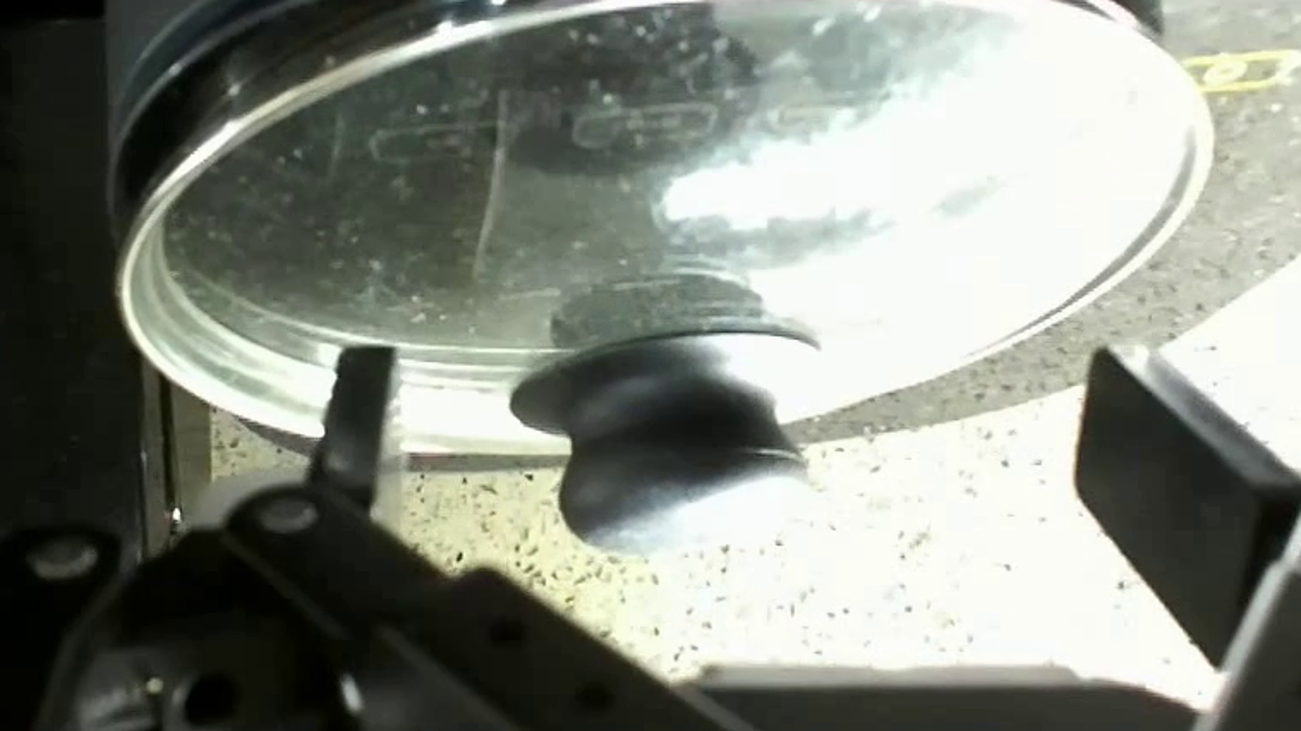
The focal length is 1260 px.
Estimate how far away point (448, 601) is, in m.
0.095
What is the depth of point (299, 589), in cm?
10.5
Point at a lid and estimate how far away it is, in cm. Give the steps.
Position in the image: (838, 146)
Edges: (125, 261), (1207, 118)
Apparent size = √((1207 − 125)² + (261 − 118)²) = 1091 px
True size ≈ 16.9 cm
Distance = focal length × true size ÷ apparent size = 1260 × 16.9 ÷ 1091 = 19.5 cm
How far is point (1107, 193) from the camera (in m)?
0.214
